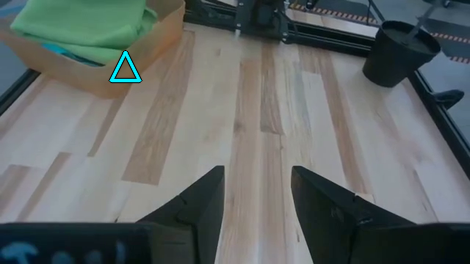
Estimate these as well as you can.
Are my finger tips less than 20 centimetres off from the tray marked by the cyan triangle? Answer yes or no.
No
